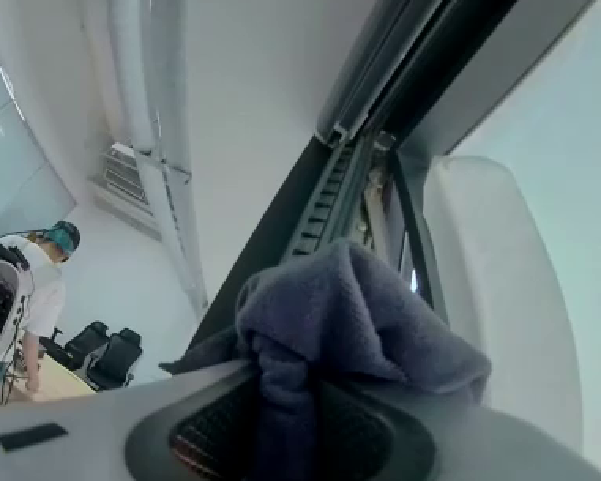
<question>Who's closer to the camera, the bunched dark blue-grey cloth at [339, 313] or the surface at [92, 194]?</question>
<answer>The bunched dark blue-grey cloth at [339, 313].</answer>
<question>how much further back is the surface at [150, 352] compared to the surface at [409, 297]</question>
<answer>2.681 m.</answer>
<question>How far off is the surface at [84, 142] from whoever took this picture?</question>
<answer>2.661 m.</answer>
<question>how far is the surface at [84, 142] from the bunched dark blue-grey cloth at [339, 313] in real life</question>
<answer>4.404 m.</answer>
<question>Compared with the surface at [276, 149], is the surface at [459, 354] farther from the camera?</question>
<answer>No.</answer>
<question>Estimate how far from the lens the surface at [362, 141] is.</question>
<answer>0.224 m.</answer>
